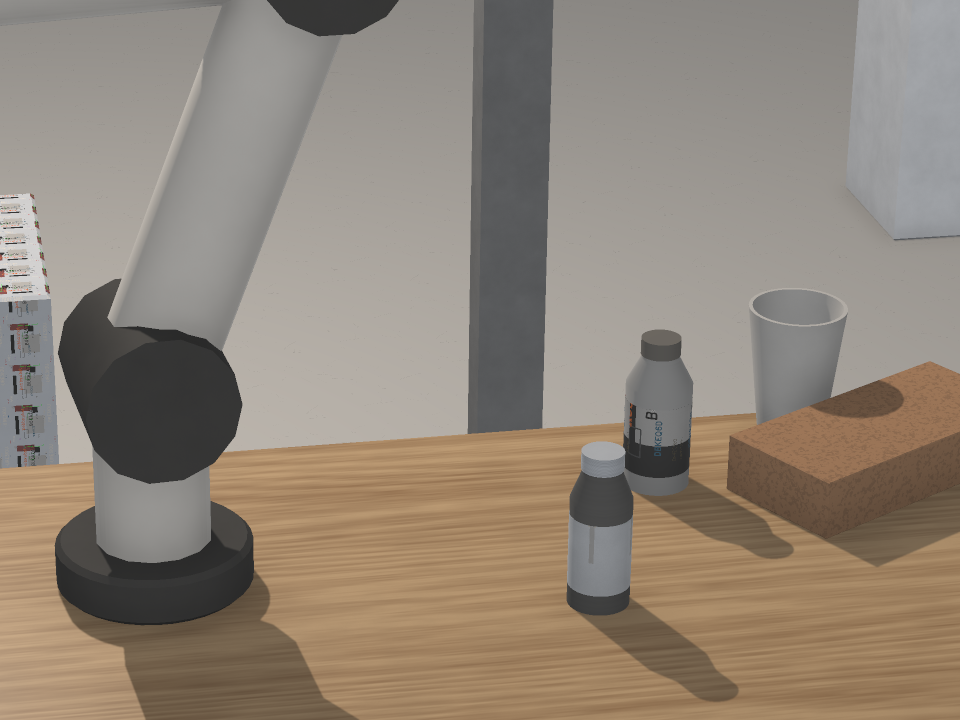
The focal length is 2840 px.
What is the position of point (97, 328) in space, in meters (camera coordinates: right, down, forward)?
(-0.258, -0.021, 1.916)

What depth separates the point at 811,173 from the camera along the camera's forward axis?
16.521 ft

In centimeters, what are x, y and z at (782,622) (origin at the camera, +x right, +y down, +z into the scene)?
(20.9, 18.1, 196.2)

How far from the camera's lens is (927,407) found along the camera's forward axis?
7.148 feet

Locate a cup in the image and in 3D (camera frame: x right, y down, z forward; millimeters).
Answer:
(794, 348), at (242, -9, 2190)

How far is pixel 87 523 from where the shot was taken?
2.006 meters

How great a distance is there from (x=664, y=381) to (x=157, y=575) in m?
0.414

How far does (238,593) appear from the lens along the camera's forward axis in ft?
6.471

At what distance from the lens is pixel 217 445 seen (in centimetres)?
191.3

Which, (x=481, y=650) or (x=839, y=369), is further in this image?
(x=839, y=369)

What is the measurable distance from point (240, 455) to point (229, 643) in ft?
0.953

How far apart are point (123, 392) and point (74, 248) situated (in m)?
2.823

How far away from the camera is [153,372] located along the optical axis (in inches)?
73.91

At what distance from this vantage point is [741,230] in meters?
4.777

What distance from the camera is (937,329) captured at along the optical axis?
440.5 cm

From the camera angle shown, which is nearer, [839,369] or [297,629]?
[297,629]

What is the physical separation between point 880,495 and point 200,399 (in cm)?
53.0

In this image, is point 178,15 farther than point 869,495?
Yes
